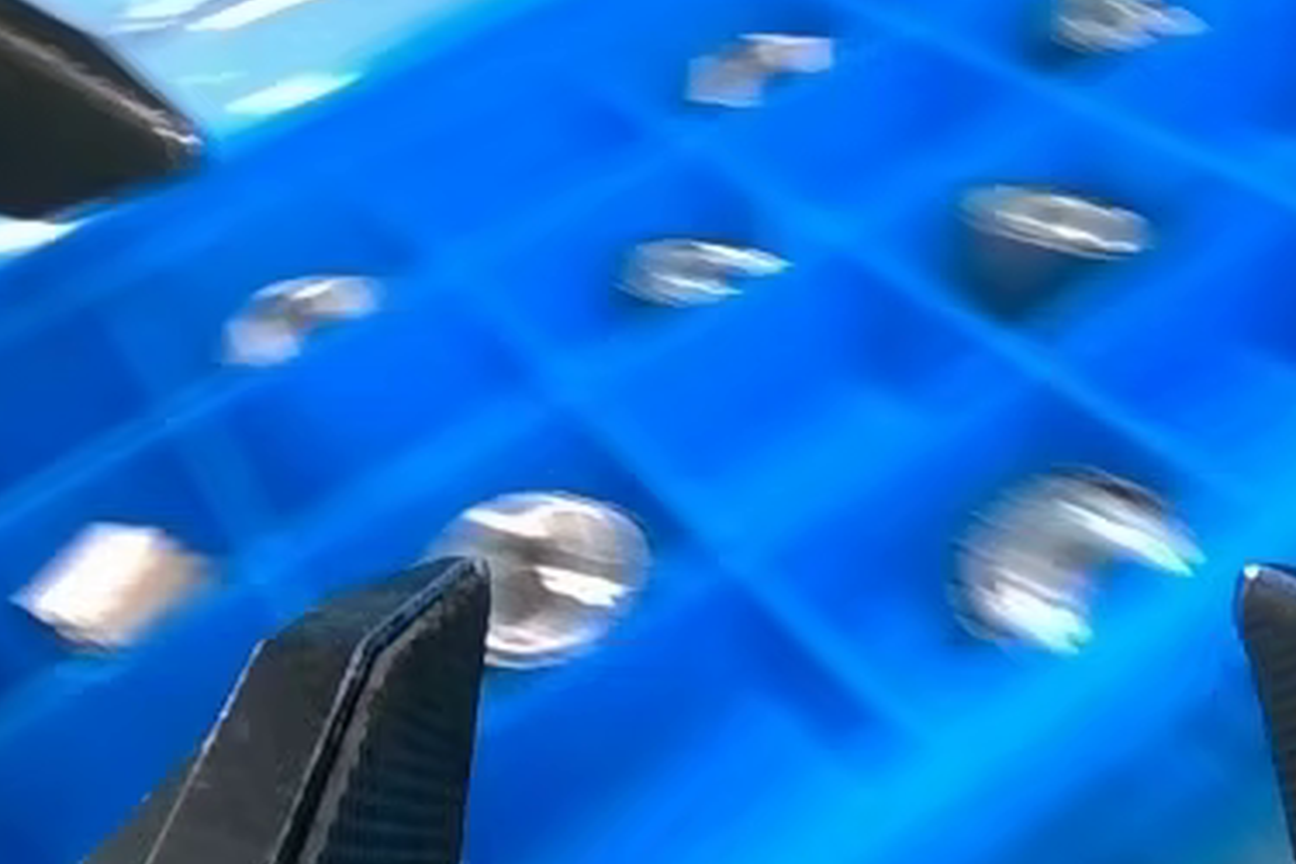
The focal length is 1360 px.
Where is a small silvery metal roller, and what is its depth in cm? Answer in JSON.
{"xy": [1038, 551], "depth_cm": 17.7}
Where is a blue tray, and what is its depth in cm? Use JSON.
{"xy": [862, 820], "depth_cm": 12.0}
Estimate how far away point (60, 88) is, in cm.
15.5
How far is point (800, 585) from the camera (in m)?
0.181
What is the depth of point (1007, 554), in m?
0.179
